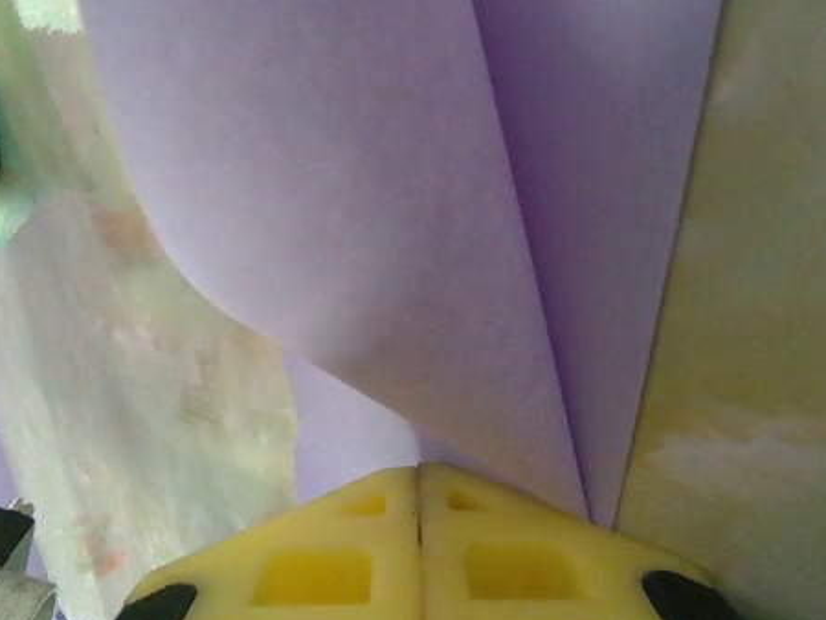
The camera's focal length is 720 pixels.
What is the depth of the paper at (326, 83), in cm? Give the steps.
True size ≈ 4.8 cm
Opposite edges: (88, 35), (689, 157)
Size in the image = √((689 − 88)² + (157 − 35)²) = 613 px
Depth = focal length × true size / size in the image = 720 × 4.8 / 613 = 5.6 cm
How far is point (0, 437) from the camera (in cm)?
59.8
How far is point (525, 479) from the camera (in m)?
0.075
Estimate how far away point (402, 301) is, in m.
0.064
